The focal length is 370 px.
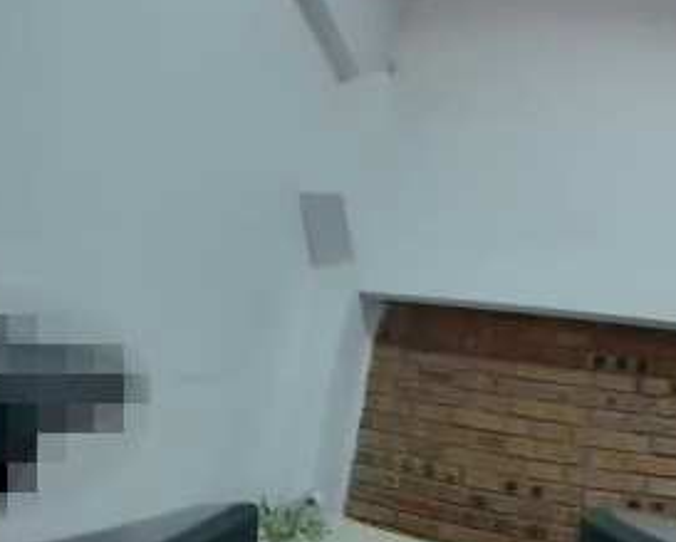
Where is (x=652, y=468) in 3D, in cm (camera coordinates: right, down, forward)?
(86.5, 53.9, 71.1)

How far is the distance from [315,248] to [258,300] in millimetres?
270

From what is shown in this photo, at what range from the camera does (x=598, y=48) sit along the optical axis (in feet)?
3.66

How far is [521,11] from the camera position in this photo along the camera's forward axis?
4.350 feet

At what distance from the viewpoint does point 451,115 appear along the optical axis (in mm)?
1244

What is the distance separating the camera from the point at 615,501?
72.5 centimetres

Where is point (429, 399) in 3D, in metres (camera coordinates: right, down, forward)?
(0.277, 0.397, 1.075)

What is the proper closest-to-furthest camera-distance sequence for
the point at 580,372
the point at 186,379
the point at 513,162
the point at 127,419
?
the point at 127,419 → the point at 186,379 → the point at 580,372 → the point at 513,162

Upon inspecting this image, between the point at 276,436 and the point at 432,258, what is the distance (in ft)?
2.28

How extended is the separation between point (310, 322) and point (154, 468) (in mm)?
578

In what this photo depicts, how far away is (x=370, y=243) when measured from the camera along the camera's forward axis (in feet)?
3.89

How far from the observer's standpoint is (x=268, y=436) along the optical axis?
100.3 cm

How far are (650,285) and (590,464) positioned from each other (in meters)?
0.54

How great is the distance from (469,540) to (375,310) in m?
0.79

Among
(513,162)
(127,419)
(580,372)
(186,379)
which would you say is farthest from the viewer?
(513,162)

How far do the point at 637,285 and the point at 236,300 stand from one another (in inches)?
41.21

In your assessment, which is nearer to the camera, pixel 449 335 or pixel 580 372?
pixel 580 372

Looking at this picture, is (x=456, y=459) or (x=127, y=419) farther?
(x=456, y=459)

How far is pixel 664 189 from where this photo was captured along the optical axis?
2.778 feet

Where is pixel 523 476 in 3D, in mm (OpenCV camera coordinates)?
(516, 583, 867)

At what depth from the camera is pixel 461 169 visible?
3.762 feet

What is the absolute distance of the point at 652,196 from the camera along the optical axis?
0.86m
